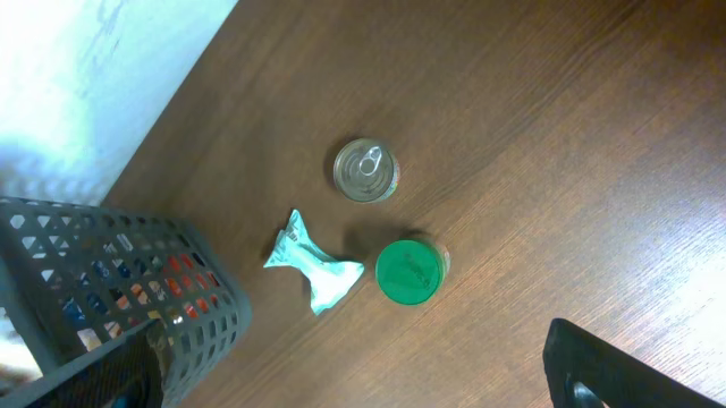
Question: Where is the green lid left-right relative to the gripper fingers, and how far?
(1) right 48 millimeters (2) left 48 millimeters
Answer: 1

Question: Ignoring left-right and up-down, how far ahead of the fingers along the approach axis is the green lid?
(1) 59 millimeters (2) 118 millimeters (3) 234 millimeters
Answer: 3

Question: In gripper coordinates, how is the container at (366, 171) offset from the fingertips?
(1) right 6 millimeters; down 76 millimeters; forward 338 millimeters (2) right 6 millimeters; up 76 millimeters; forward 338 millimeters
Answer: 1

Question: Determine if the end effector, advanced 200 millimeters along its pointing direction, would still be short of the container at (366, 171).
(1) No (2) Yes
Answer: 2

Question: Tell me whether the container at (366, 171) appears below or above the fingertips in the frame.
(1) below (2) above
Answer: 2

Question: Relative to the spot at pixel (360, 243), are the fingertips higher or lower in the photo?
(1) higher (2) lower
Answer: 2

